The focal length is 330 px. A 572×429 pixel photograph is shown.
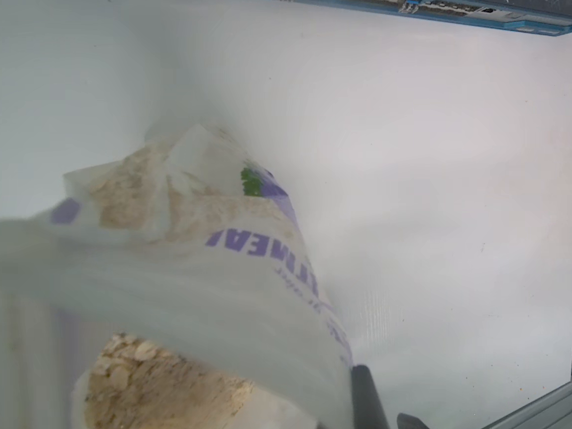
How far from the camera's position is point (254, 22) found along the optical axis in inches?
9.66

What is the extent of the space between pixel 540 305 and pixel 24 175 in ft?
1.708

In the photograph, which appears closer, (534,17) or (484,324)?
(534,17)

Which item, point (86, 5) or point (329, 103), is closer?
point (86, 5)

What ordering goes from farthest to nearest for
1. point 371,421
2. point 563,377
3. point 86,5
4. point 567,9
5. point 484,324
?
point 563,377, point 484,324, point 567,9, point 86,5, point 371,421

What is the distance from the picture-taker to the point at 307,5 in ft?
0.823

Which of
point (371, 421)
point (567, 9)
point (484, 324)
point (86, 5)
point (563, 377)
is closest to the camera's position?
point (371, 421)

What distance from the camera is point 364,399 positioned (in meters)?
0.079

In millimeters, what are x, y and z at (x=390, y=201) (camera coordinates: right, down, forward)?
(100, -12, 301)

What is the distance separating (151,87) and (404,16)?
211mm

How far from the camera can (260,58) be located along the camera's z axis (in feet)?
0.822

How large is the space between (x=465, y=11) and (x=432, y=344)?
12.27 inches

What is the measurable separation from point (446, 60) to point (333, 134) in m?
0.137

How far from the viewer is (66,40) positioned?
0.224m

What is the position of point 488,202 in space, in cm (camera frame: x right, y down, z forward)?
(22.4, -1.1, 33.3)

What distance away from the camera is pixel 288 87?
26.0 centimetres

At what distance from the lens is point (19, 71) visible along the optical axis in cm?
22.3

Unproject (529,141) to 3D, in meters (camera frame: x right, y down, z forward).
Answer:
(0.279, -0.078, 0.333)

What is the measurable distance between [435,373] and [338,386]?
33.0cm

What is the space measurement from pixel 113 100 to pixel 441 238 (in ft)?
0.979

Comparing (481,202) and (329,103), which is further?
(481,202)

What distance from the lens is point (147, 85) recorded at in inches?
9.39

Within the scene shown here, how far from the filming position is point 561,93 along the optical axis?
0.334m
